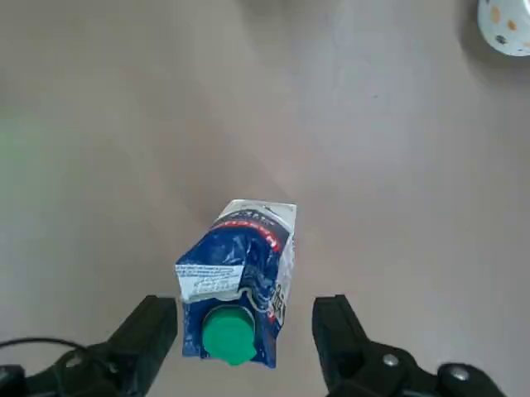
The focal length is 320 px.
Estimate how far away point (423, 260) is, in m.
0.365
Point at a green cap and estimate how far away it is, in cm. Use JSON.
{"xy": [228, 324], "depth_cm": 17.6}
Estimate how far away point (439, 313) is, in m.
0.374
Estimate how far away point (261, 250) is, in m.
0.185
